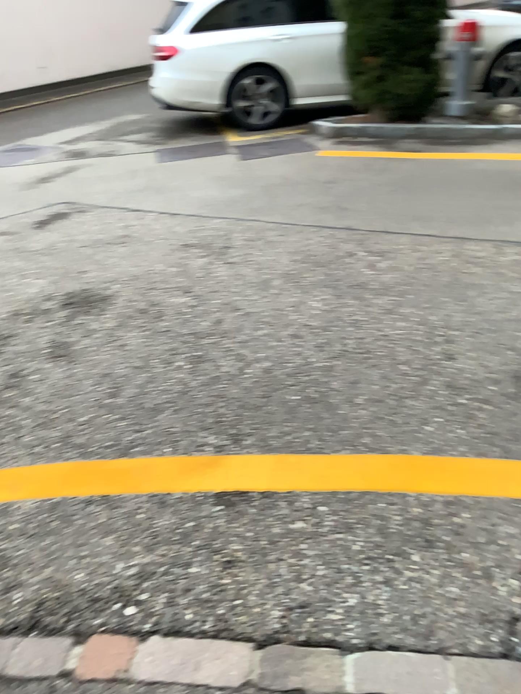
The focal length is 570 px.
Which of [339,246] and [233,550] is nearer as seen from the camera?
[233,550]

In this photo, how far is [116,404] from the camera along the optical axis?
2.22 m

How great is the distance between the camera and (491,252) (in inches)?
119

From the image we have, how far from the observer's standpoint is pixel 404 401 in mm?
2055

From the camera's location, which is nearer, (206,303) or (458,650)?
(458,650)

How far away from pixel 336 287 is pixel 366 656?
1.85m

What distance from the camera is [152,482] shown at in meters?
1.83

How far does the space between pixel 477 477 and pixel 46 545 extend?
1.29 m

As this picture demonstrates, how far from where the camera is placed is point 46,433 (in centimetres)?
210

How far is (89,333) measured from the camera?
8.92 ft

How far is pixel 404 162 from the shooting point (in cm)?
465

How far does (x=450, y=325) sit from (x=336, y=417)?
0.77 m

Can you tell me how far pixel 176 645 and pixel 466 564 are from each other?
75 cm

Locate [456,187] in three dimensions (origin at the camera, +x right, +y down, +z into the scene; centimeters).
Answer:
(137, -106, 400)

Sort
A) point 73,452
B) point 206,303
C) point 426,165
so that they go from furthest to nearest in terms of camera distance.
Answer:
point 426,165, point 206,303, point 73,452

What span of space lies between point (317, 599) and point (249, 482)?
0.45 metres

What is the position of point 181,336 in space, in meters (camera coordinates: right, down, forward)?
(-0.35, -0.02, 2.60)

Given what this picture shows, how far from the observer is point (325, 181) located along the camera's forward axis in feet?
14.4

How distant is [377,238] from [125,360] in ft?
5.46

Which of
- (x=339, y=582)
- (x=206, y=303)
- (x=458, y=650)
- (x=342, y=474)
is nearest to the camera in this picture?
(x=458, y=650)

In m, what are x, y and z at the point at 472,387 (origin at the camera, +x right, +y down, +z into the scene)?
(0.77, 0.17, 2.08)

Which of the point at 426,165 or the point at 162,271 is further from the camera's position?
the point at 426,165

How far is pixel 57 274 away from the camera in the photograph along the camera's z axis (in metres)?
3.42
